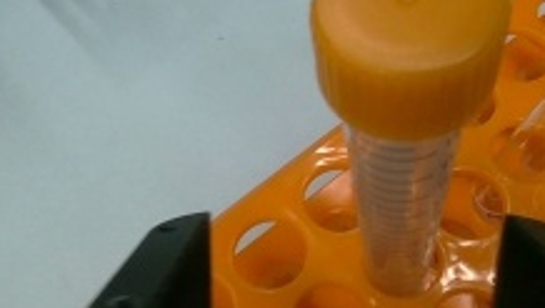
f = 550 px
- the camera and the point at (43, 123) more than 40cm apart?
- No.
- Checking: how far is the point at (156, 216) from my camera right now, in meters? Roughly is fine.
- 0.20m.
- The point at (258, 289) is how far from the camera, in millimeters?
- 127mm.
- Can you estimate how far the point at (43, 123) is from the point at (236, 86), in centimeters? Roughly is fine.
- 8cm.
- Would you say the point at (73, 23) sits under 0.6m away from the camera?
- Yes.
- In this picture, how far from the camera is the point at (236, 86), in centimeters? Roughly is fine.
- 22cm.
